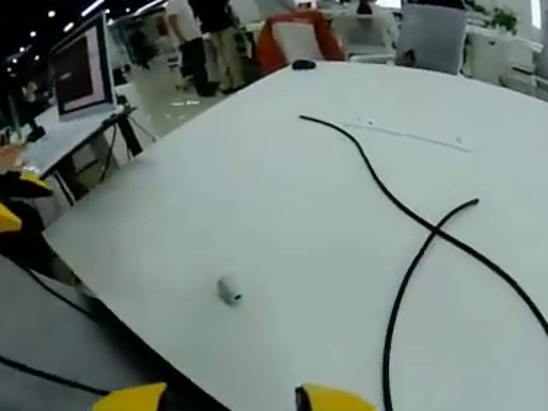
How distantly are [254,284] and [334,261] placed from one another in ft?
0.328

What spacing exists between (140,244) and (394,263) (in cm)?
37.2

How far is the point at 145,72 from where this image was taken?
5212 millimetres

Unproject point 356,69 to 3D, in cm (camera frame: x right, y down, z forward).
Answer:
(30.9, -50.6, 102.7)

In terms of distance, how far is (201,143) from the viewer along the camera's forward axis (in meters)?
0.712

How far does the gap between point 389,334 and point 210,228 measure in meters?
0.295

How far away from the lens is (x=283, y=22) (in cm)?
216.9

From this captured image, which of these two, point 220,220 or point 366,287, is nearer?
point 366,287

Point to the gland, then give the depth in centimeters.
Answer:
[228, 290], 34.0 centimeters

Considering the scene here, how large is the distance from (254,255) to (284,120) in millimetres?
435

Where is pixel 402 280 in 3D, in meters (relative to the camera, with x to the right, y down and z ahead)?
(0.145, 0.078, 0.314)

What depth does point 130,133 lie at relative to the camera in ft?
2.663

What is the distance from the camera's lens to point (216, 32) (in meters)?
3.545

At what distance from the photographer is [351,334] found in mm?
279

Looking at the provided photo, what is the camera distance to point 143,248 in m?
0.443

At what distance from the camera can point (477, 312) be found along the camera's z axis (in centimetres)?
26.3

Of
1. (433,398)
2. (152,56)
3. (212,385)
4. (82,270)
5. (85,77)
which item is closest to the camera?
(433,398)

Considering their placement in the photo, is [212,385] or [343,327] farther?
[343,327]
